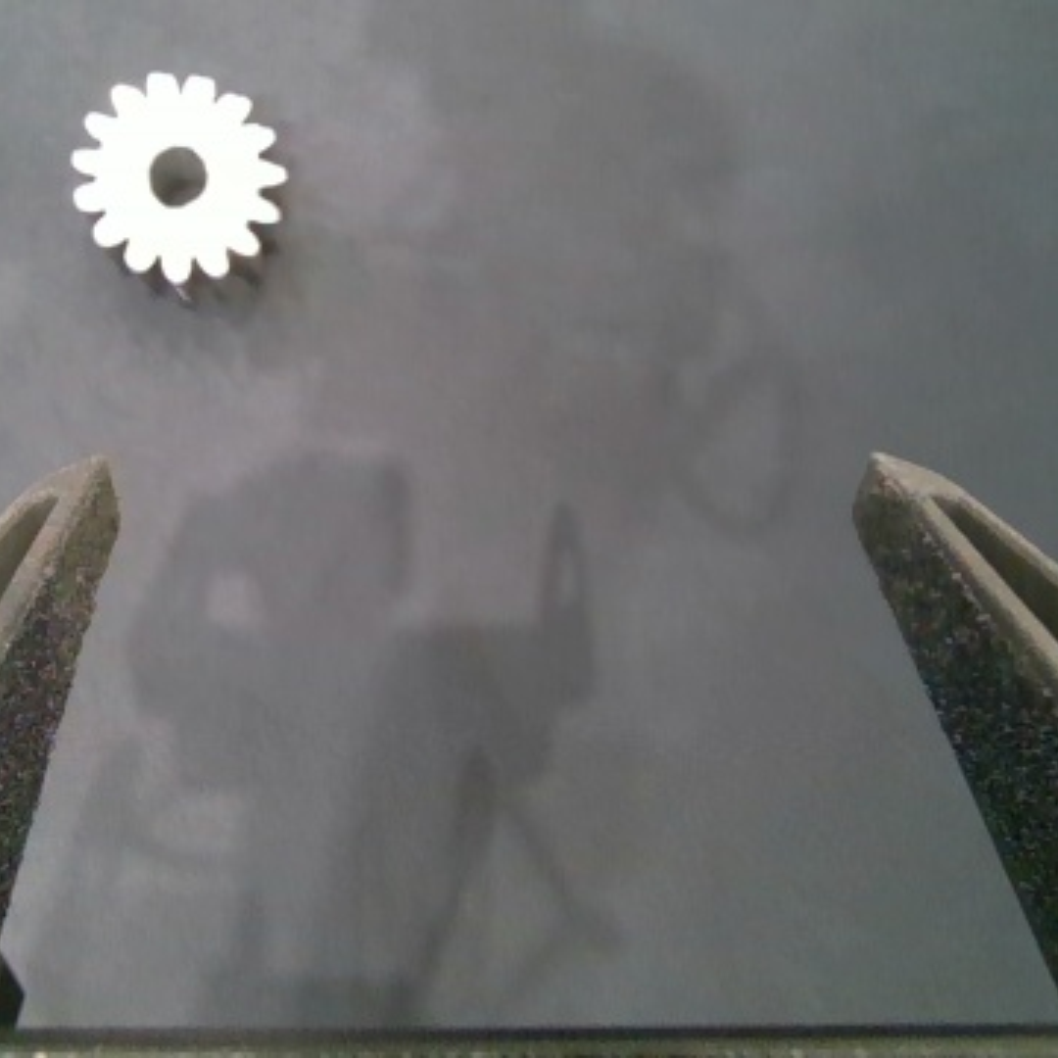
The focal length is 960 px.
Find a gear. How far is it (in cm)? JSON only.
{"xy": [180, 171], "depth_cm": 24.5}
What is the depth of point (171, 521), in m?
0.270
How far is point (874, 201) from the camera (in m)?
0.283
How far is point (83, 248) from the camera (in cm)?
26.1
